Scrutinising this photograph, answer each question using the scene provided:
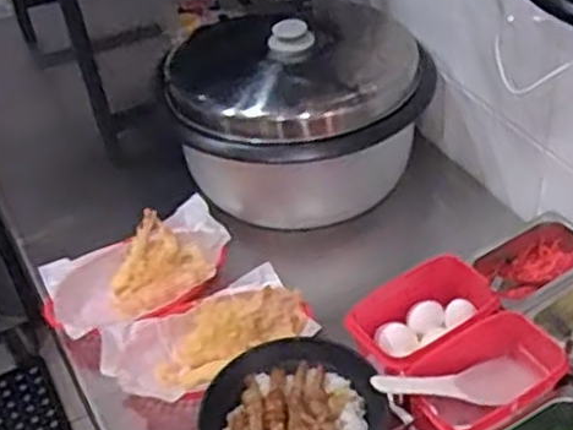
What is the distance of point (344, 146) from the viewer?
99.5 centimetres

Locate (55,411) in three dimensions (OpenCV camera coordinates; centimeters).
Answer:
(-53.4, 46.1, 199.9)

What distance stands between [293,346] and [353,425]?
0.11 meters

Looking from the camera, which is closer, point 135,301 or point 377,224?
point 135,301

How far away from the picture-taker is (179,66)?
1.23 meters

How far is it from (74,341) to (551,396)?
0.54 metres

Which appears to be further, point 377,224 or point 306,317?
point 377,224

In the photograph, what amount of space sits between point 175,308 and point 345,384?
240 millimetres

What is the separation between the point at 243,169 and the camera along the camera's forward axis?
42.18 inches

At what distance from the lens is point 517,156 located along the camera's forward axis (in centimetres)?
112.9

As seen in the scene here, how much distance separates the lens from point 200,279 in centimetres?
100.2

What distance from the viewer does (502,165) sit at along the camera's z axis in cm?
115.7

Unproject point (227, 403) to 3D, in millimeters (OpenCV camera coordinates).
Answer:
(-59, 194, 849)

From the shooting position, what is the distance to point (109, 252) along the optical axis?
1.07 meters

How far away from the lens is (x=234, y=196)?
3.635 ft

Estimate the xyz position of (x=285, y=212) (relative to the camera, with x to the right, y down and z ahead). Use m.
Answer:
(0.001, -0.003, 1.124)

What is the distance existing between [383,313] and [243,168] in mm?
285

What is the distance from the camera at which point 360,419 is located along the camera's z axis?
2.686 feet

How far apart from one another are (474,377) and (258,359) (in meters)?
0.23

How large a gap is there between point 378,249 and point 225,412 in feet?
1.25
